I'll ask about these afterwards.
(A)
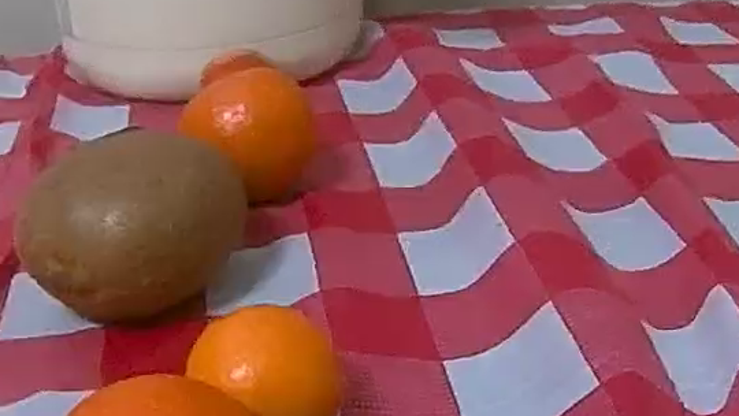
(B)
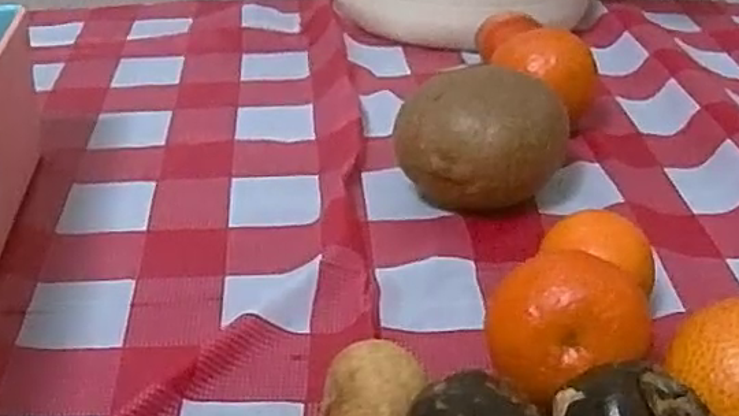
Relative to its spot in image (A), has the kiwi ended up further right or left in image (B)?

right

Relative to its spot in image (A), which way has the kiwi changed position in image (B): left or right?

right

